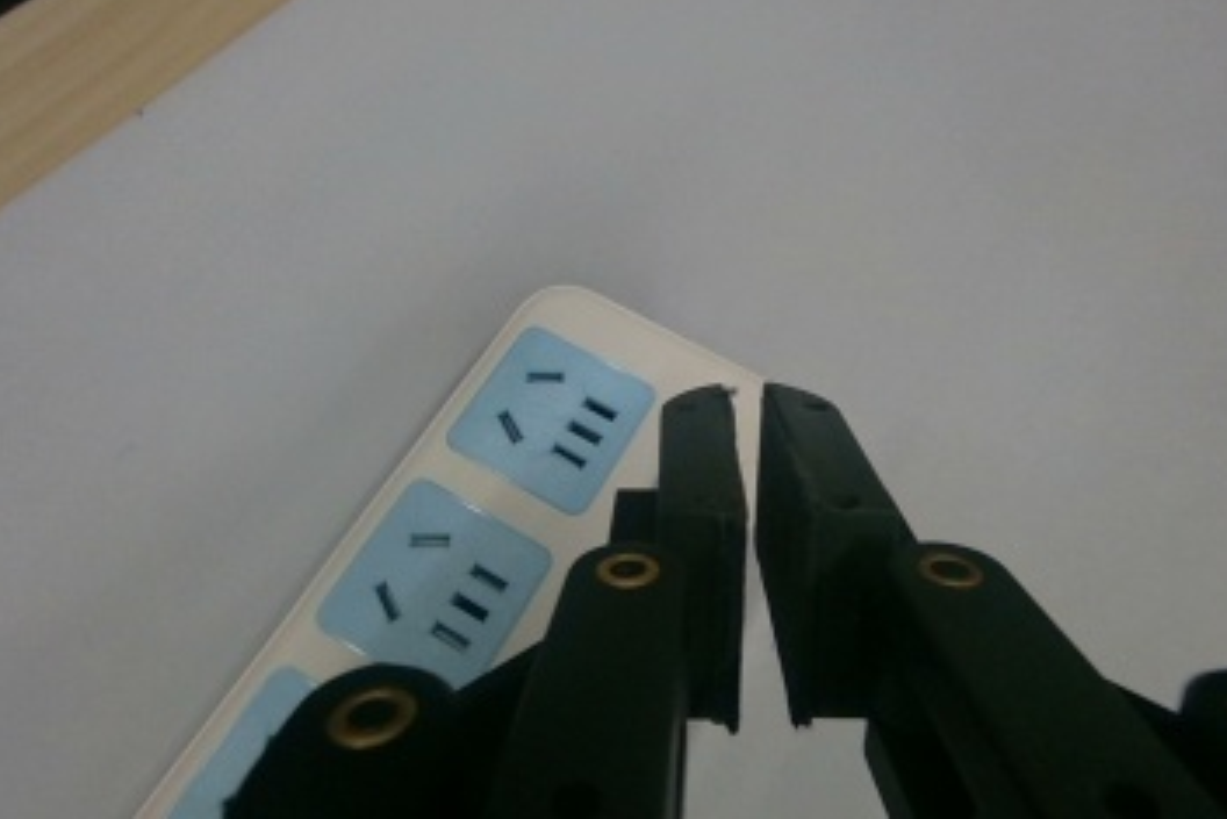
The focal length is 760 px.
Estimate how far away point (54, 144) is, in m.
0.241
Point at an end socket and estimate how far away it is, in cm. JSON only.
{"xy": [552, 416], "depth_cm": 16.3}
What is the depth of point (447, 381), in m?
0.198
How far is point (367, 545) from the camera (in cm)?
14.8
